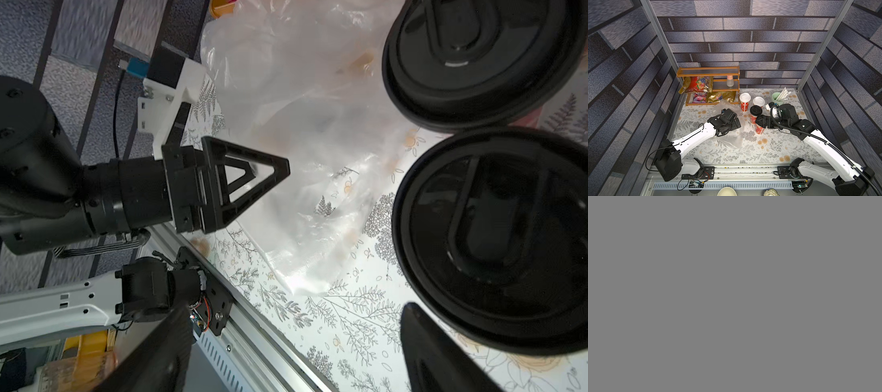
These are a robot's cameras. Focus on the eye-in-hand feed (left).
Question: In the robot's wrist image, does the tool tip move up or down to aim at the black lid at (520, 240)? Use a full sentence.
Answer: For the jaws to point directly at the black lid at (520, 240), the camera frame direction is up.

Question: For alignment with the black lid at (520, 240), is a rightward move of the end effector required?
Answer: yes

Question: gripper pushed 40mm where it points... still short of the black lid at (520, 240)?
Answer: no

